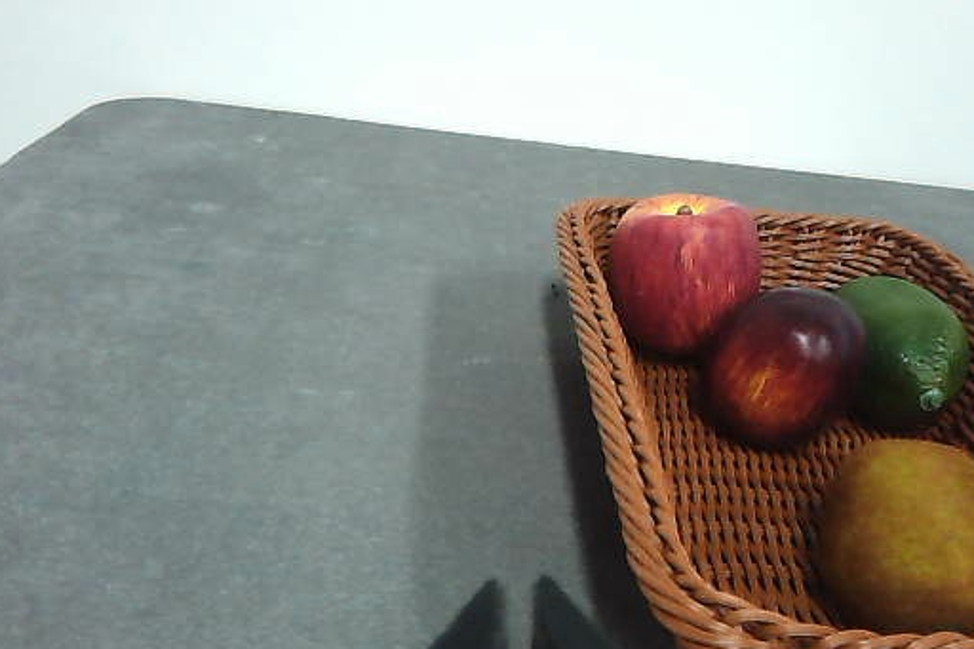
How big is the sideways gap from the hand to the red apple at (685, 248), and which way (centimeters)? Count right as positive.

7

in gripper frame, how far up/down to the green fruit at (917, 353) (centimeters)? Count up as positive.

-4

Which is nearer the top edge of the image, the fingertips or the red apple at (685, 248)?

the red apple at (685, 248)

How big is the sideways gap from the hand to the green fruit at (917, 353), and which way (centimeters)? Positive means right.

16

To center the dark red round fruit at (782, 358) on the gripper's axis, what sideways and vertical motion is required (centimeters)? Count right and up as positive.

(10, -3)

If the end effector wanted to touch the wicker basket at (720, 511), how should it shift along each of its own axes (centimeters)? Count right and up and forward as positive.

(7, -8, 18)

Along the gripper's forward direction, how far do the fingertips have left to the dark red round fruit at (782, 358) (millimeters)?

205

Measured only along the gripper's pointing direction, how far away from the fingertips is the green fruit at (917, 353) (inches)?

9

